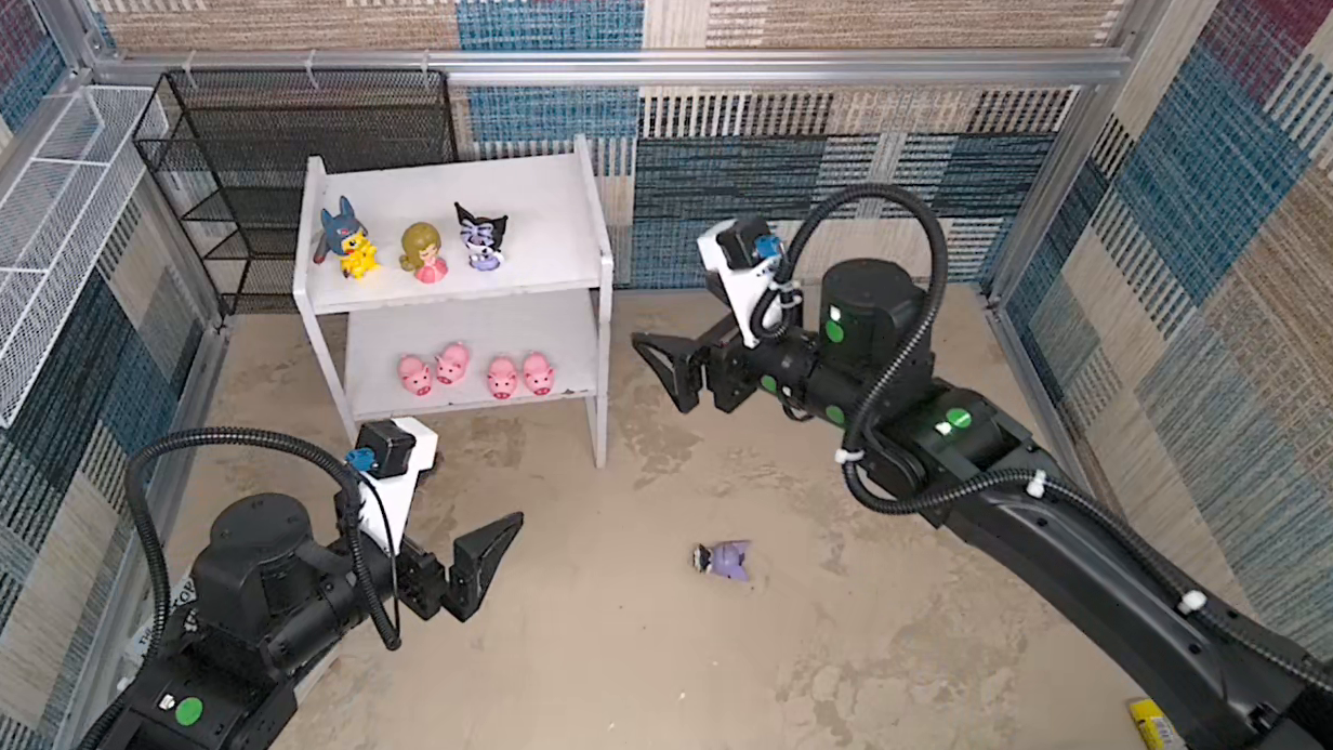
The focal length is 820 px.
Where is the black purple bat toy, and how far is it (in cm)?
(482, 235), 74.9 cm
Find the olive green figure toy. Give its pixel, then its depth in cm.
(420, 239), 75.3 cm
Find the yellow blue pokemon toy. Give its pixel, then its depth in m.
(344, 236), 0.749 m
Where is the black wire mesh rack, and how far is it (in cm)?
(234, 148), 106.4 cm
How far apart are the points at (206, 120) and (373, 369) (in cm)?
40.4
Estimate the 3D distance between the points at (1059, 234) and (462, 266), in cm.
85.2
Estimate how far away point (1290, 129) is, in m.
0.752
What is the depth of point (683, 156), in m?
1.098
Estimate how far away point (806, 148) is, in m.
1.097
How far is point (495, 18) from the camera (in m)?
0.944
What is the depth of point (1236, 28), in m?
0.817
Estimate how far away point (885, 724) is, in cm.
84.3
